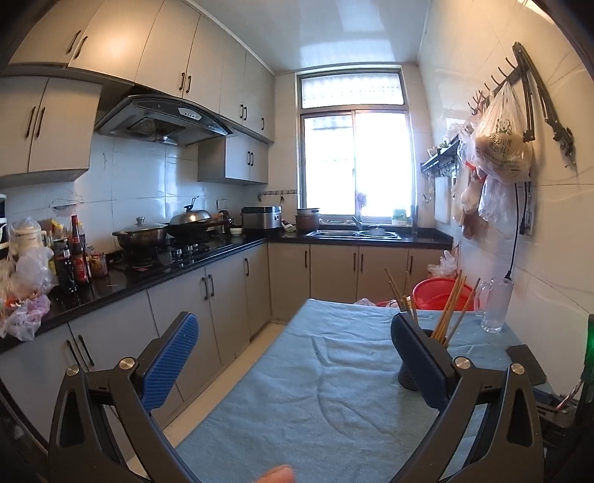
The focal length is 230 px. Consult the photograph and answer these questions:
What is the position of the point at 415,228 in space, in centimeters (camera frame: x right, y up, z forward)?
(108.2, 16.9, 184.3)

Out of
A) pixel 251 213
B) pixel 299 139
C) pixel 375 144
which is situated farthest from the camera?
pixel 299 139

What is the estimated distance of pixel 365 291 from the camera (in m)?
1.644

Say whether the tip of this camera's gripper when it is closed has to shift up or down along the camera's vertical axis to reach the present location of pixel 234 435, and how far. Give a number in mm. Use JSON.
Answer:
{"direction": "down", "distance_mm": 255}

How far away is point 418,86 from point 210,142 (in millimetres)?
2074

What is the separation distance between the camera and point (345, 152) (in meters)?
2.128

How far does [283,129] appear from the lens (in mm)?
2167

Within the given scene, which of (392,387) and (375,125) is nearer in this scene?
(392,387)

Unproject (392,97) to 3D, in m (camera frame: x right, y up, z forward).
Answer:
(1.011, 1.556, 1.843)

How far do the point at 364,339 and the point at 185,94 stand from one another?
4.864 ft

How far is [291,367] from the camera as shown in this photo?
43.7 cm

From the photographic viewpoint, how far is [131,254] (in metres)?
0.977

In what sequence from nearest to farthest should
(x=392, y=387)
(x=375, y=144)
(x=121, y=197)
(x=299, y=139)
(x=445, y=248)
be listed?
(x=392, y=387) → (x=121, y=197) → (x=445, y=248) → (x=375, y=144) → (x=299, y=139)

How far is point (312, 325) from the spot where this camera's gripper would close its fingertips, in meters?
0.519

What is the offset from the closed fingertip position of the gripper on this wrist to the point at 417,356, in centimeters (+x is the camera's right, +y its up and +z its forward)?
(5.1, -1.1, -5.3)

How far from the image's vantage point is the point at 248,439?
0.819 ft

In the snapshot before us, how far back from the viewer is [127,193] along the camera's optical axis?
1.110 m

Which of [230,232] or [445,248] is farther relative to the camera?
[230,232]

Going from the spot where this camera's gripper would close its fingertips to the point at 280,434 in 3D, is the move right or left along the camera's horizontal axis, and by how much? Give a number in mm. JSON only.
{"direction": "left", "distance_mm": 23}

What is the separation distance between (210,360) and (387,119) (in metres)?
2.527

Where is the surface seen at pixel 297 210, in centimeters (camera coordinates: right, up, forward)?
(1.7, 34.5, 210.8)

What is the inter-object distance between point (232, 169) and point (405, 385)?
177.9 centimetres

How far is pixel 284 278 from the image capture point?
1858 mm

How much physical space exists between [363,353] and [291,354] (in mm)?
165

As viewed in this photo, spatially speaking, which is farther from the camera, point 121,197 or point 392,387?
point 121,197

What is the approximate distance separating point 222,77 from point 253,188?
1.277 metres

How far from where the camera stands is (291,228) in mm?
2162
